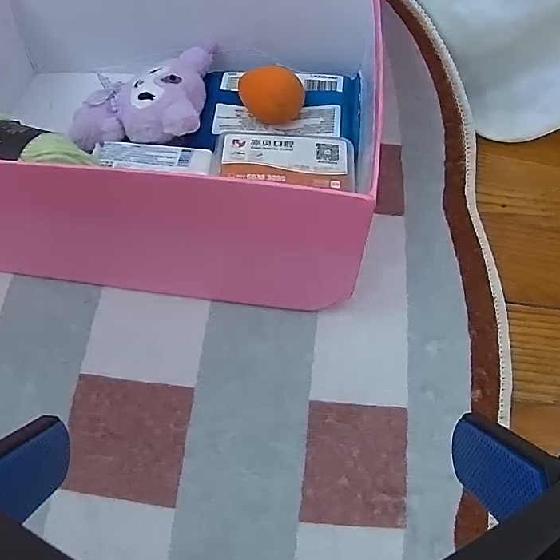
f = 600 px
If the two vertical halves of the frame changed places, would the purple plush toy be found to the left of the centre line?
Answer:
no
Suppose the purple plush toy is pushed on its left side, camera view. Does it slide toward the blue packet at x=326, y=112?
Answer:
yes
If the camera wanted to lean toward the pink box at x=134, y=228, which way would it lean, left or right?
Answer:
left
